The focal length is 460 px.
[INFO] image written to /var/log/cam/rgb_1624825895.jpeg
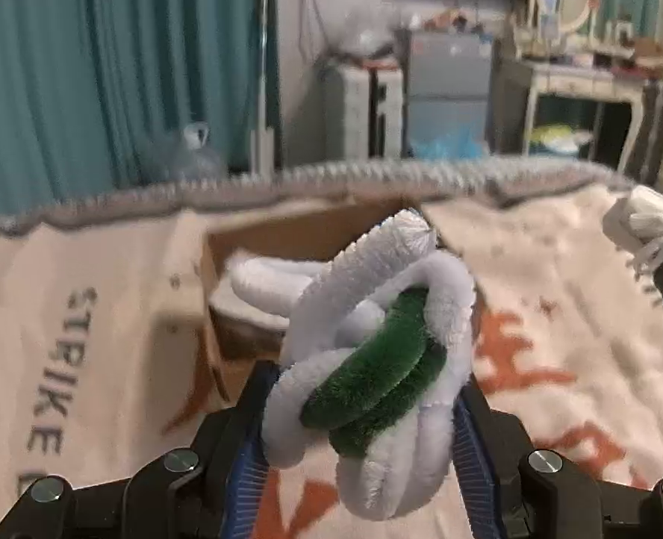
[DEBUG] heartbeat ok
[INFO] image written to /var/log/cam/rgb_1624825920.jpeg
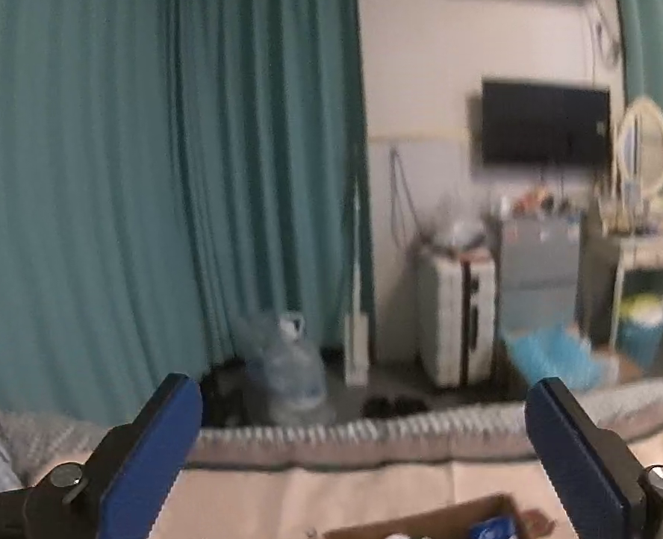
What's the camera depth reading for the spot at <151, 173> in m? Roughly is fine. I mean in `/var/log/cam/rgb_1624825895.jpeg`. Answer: about 2.1 metres
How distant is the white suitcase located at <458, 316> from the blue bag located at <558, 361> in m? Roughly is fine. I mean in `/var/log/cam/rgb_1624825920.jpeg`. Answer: about 0.5 metres
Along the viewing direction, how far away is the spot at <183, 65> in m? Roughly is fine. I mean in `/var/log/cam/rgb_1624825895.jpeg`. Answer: about 2.0 metres
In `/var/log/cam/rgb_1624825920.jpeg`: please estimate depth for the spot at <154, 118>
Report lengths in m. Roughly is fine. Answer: about 1.9 metres
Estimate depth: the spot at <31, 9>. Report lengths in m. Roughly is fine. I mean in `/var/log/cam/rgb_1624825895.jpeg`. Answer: about 1.2 metres
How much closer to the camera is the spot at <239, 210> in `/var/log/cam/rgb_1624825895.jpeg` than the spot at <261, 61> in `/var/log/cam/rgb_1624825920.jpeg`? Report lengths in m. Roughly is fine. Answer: 1.4 metres
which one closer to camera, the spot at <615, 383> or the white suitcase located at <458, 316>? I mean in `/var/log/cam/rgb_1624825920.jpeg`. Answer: the spot at <615, 383>
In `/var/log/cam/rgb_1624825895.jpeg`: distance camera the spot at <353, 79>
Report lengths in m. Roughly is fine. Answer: about 1.7 metres
